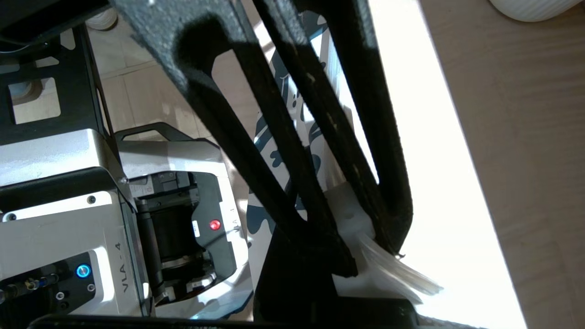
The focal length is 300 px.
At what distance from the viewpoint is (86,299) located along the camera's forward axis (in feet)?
1.247

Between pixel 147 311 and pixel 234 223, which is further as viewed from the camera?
pixel 234 223

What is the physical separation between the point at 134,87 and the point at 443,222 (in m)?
1.089

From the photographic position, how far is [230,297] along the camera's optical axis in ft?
2.424

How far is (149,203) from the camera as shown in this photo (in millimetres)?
804

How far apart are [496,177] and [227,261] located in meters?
0.642

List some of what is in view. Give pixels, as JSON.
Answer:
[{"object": "clear zip strip", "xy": [402, 276]}]

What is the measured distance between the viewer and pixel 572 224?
0.257 metres

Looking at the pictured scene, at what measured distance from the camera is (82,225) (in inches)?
12.32

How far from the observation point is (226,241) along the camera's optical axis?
2.440ft

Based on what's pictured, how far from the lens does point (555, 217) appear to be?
0.257 m

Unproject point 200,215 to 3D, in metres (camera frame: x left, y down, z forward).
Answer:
(0.239, 0.133, 0.755)

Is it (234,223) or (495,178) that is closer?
(495,178)

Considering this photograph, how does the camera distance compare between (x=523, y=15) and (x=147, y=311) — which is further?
(x=147, y=311)

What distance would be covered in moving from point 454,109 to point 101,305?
412mm

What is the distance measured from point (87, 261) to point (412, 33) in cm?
47.3

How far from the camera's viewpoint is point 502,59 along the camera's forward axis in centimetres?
26.8

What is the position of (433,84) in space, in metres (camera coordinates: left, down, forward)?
(-0.125, -0.071, 0.263)
